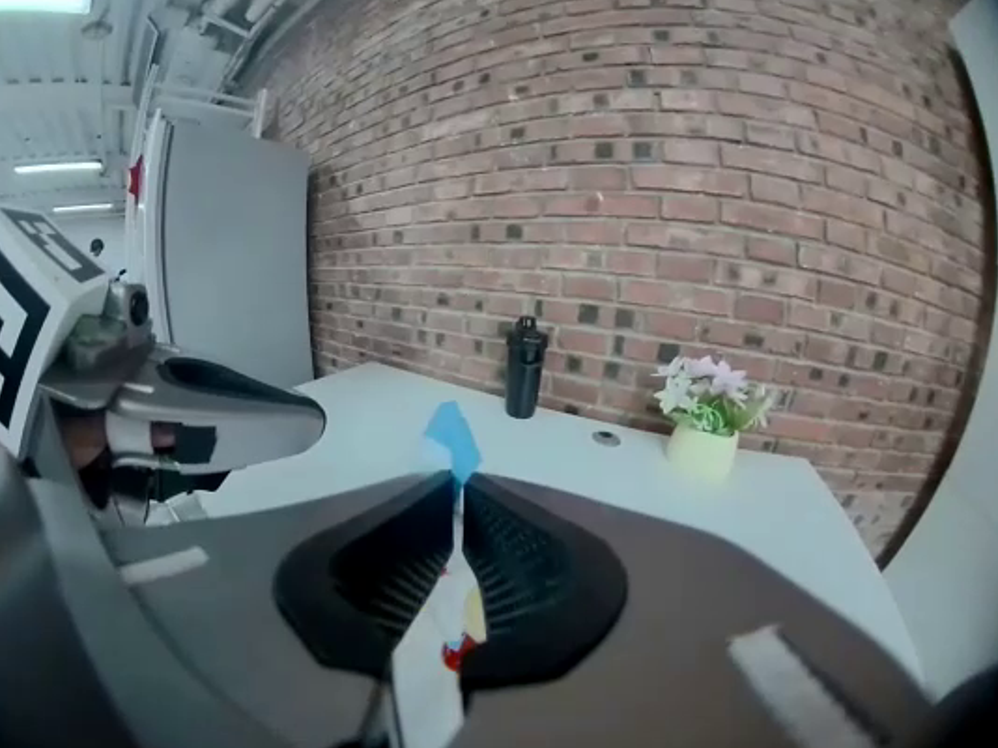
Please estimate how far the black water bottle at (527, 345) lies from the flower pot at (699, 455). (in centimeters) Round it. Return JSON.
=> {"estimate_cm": 37}
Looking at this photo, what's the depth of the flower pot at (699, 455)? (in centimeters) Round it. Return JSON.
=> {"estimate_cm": 37}
